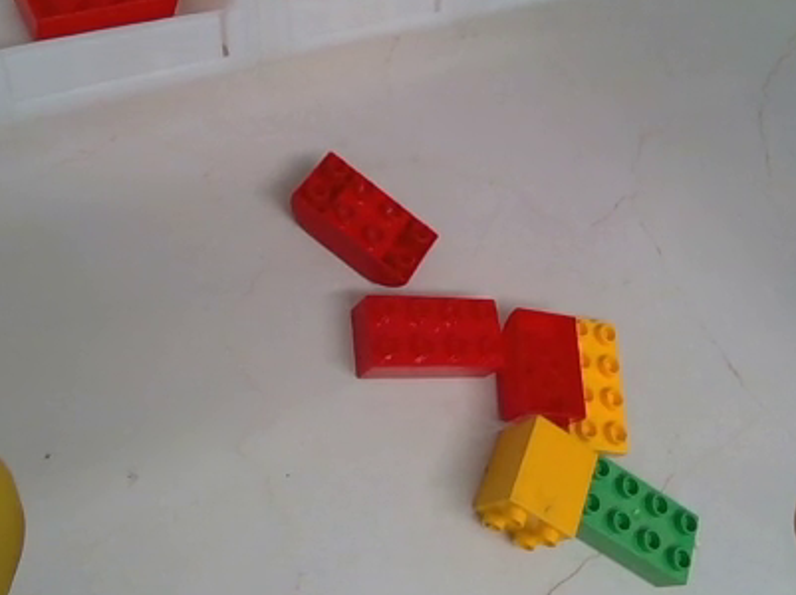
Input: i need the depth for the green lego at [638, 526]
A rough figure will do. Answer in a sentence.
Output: It's 33 centimetres away.
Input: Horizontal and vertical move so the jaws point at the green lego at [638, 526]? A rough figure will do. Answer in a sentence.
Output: Move 10 centimetres to the right and 20 centimetres down.
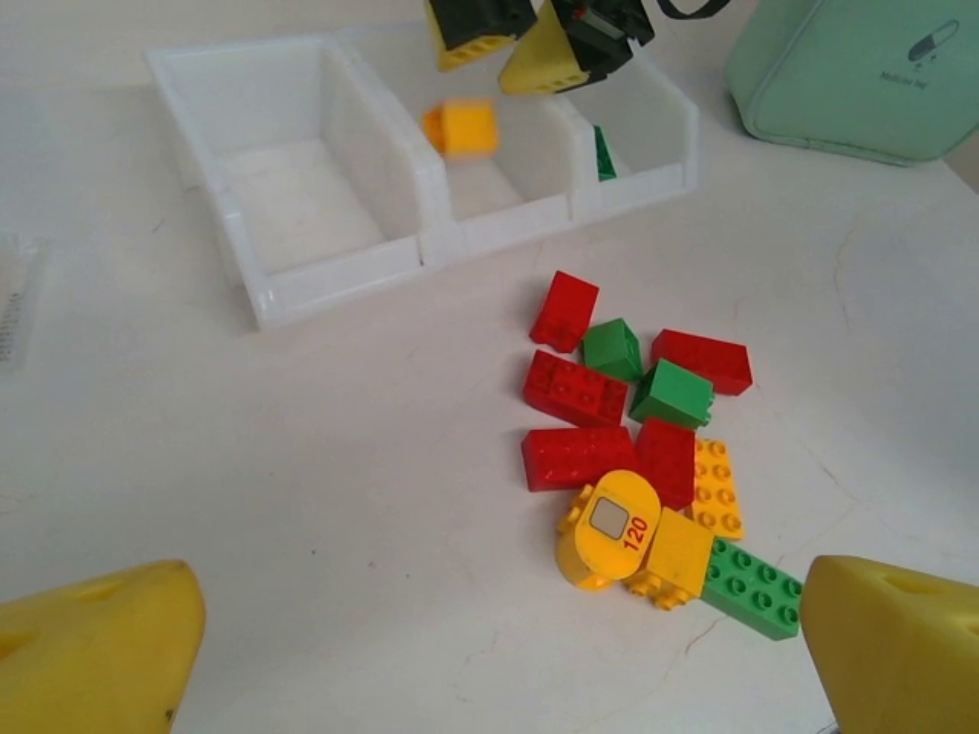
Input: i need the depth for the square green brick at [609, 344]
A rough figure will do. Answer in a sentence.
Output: It's 39 centimetres away.
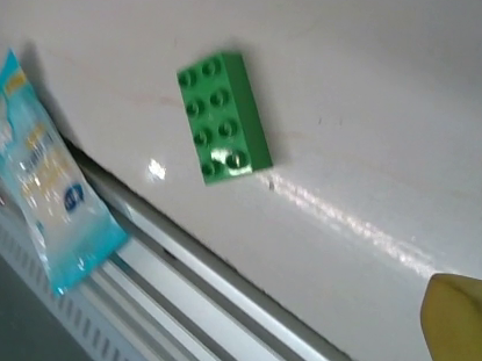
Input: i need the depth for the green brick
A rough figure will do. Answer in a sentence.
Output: It's 23 centimetres away.
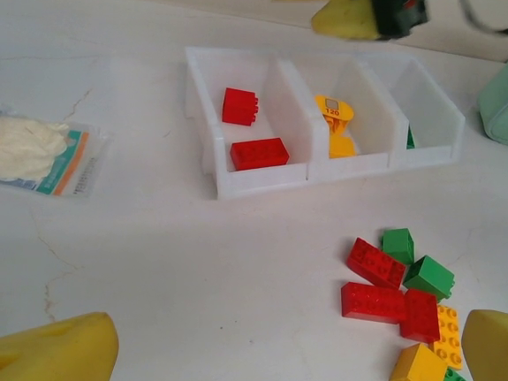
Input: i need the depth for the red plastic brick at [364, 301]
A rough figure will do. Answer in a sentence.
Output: It's 35 centimetres away.
